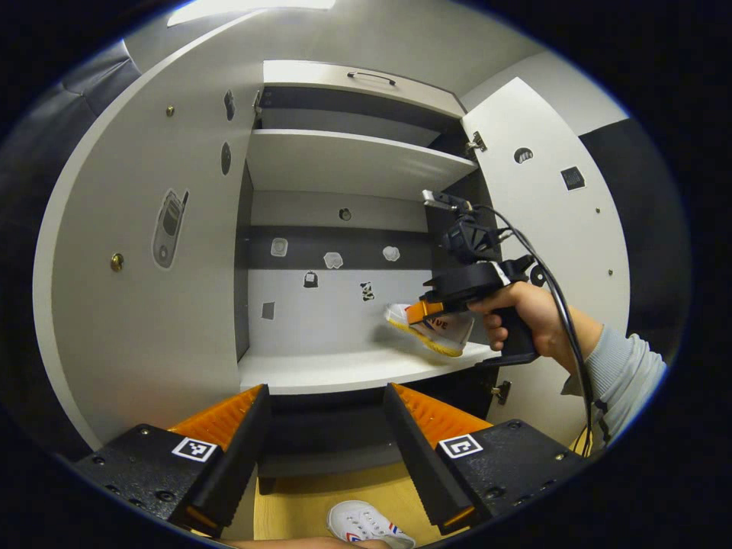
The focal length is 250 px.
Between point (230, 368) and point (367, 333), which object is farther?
point (367, 333)

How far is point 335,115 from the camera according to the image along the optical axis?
0.470 metres

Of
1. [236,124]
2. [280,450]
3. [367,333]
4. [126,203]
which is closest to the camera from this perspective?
[126,203]

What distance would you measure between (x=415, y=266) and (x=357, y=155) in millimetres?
369

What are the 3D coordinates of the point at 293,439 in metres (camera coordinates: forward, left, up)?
(0.346, 0.121, -0.356)

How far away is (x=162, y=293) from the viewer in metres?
0.093

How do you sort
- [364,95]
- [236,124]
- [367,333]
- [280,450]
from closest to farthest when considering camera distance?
1. [236,124]
2. [280,450]
3. [364,95]
4. [367,333]

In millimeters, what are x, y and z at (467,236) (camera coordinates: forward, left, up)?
(293, -132, 54)

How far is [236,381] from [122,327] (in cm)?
22.7

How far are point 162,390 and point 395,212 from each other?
0.675 m

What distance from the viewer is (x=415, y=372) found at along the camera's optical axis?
0.332m

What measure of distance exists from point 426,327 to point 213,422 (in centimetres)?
33.2

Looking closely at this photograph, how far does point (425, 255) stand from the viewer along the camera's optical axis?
686mm

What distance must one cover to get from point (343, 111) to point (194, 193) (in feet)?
1.656

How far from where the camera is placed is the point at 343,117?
480 millimetres

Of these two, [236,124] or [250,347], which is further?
[250,347]

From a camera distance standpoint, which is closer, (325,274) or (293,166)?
(293,166)

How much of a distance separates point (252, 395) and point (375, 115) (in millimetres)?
648

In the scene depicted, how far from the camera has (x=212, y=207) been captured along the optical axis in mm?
172

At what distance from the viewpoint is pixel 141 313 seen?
71 millimetres

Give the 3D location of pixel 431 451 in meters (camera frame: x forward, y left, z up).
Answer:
(0.067, -0.029, -0.075)

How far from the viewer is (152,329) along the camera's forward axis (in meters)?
0.080

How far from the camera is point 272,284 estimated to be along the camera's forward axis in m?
0.528
